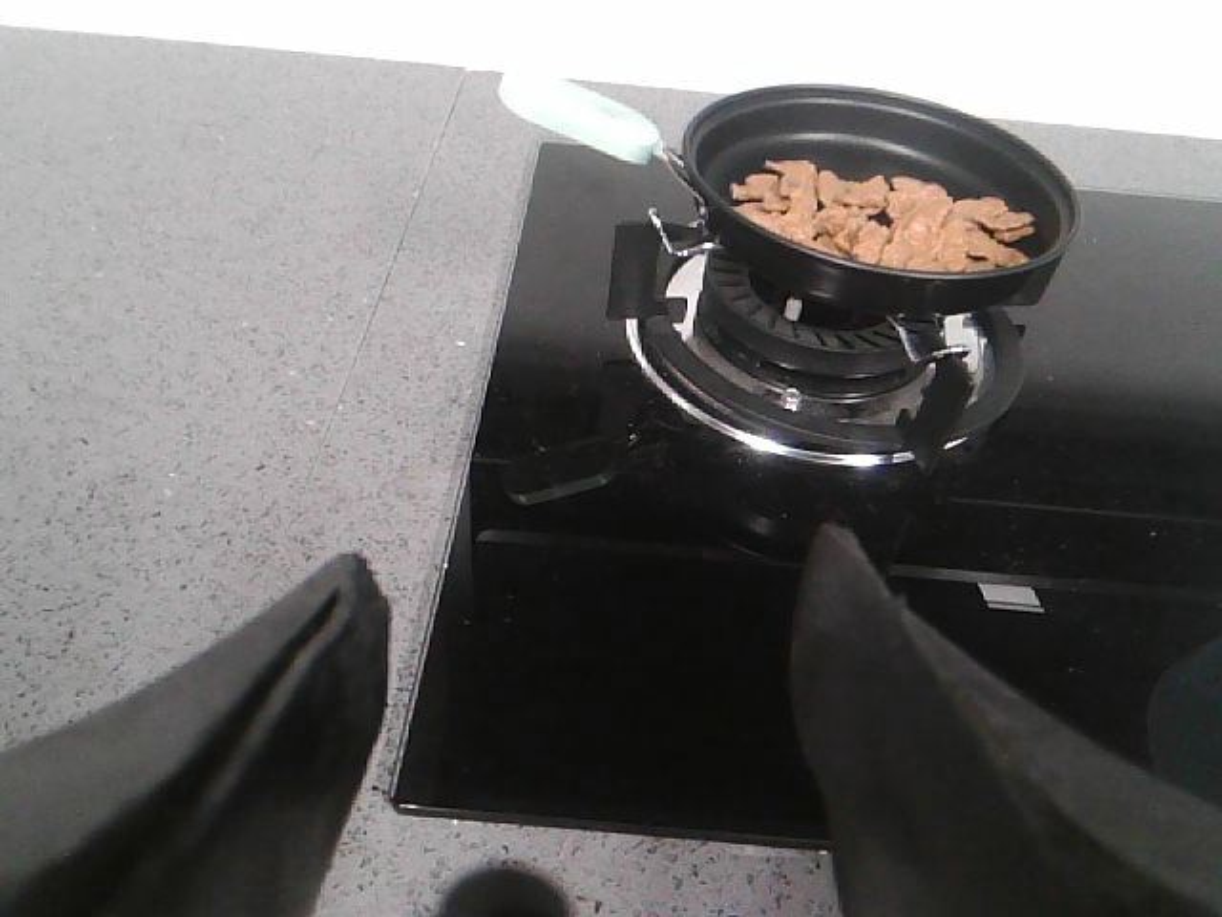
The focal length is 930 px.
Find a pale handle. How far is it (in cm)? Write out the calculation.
Location: (569, 109)
Opposite edges: (501, 80), (659, 147)
Span in the image = sqrt((659 - 501)^2 + (147 - 80)^2) = 172 px
True span ≈ 6.5 cm
Distance from the camera = focal length * true span / span in the image = 930 * 6.5 / 172 = 35.1 cm
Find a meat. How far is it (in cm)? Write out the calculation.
Location: (902, 220)
Opposite edges: (732, 196), (1019, 240)
Span in the image = sqrt((1019 - 732)^2 + (240 - 196)^2) = 290 px
True span ≈ 12.2 cm
Distance from the camera = focal length * true span / span in the image = 930 * 12.2 / 290 = 39.1 cm
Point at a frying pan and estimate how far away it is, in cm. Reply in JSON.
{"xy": [860, 132], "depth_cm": 45.7}
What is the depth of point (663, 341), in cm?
41.5
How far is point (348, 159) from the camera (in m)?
0.547
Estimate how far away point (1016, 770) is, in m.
0.075
